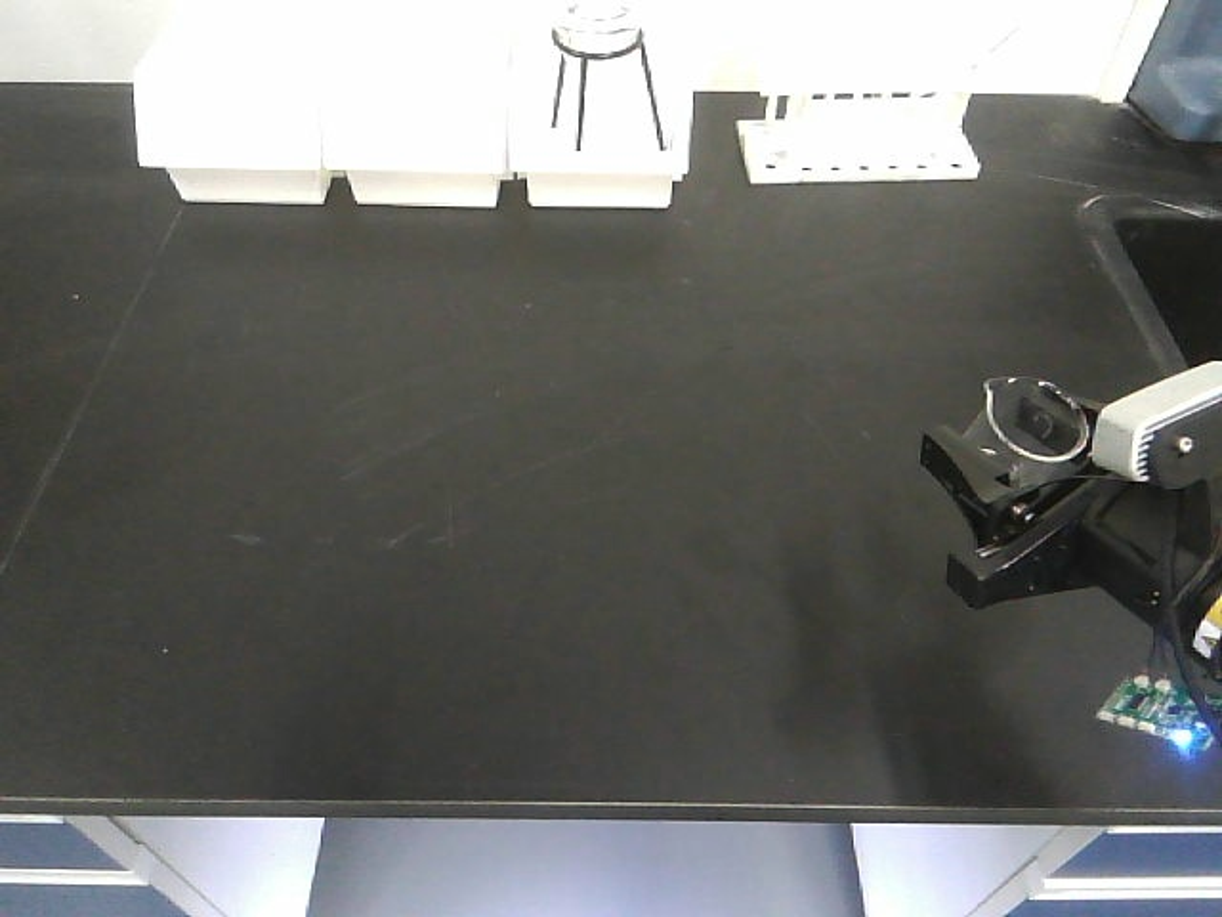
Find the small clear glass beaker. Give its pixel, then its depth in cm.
(1037, 426), 48.0 cm
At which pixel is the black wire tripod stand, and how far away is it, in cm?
(646, 63), 96.9 cm
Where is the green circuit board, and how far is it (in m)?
(1142, 702), 0.380 m
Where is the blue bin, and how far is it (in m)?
(1179, 83), 0.927 m
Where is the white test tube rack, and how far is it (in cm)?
(802, 136), 89.2 cm
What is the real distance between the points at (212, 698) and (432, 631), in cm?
13.2
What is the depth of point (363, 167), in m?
0.82
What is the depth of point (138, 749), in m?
0.53
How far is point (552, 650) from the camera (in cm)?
57.4
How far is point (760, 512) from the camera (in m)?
0.64
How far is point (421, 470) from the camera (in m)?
0.67
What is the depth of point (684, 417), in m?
0.70
